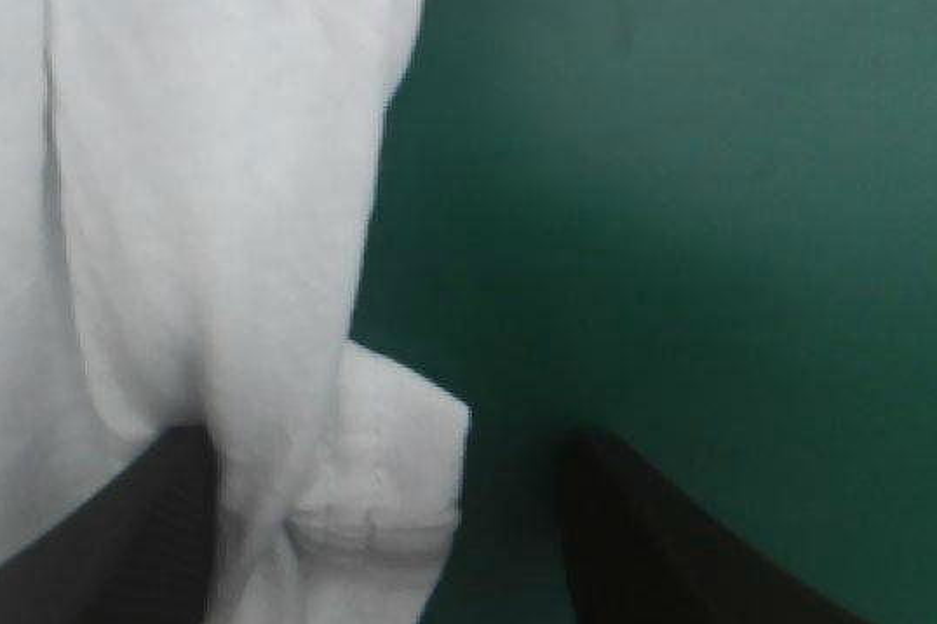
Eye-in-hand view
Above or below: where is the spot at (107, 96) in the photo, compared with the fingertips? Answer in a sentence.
The spot at (107, 96) appears above the fingertips in the photo.
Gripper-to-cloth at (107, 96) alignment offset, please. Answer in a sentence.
Before approaching the cloth at (107, 96), the arm must first move 3.4 cm to the left and 5.6 cm up.
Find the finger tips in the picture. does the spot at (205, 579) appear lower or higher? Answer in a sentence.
The spot at (205, 579) is lower in the picture.
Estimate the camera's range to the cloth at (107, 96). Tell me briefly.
The cloth at (107, 96) sits 10.1 cm from the camera.
